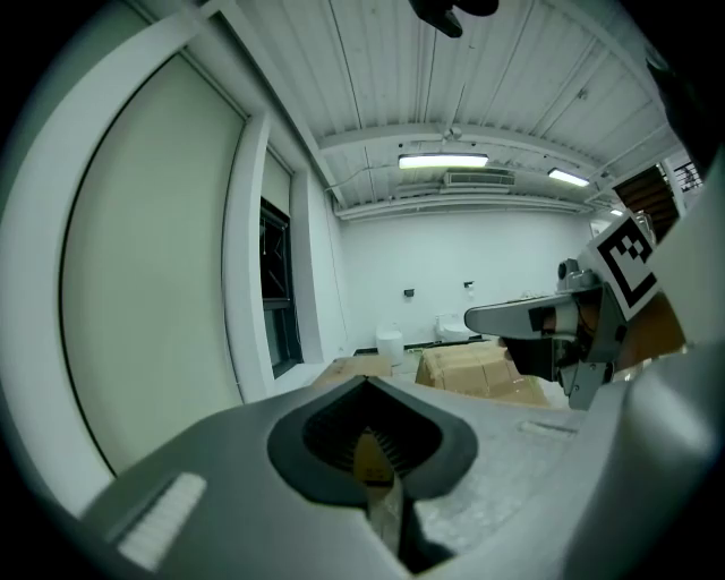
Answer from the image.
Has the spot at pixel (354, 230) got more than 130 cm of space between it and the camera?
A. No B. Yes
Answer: B.
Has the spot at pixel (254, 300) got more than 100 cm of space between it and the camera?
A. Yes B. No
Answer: B.
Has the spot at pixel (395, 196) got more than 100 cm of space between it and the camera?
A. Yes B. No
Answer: A.
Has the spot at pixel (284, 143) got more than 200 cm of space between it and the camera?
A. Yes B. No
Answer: B.
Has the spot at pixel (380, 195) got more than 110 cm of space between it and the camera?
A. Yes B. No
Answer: A.
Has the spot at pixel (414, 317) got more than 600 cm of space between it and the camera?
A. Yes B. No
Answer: B.
